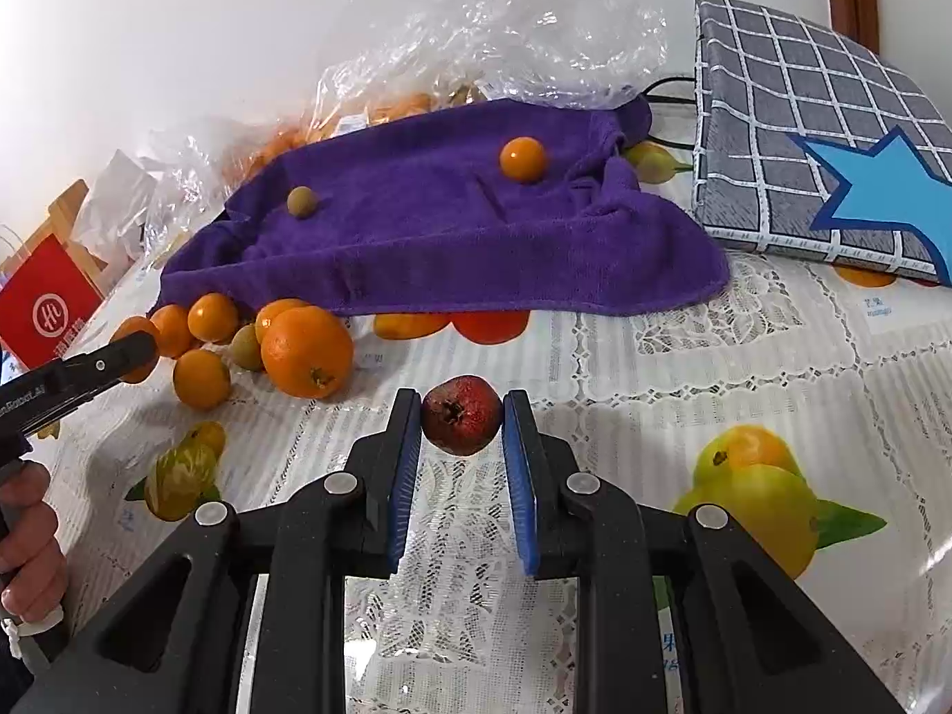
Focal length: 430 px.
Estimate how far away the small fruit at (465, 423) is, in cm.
11.9
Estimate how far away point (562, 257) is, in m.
0.179
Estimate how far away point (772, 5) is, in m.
0.334
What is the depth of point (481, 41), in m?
0.373
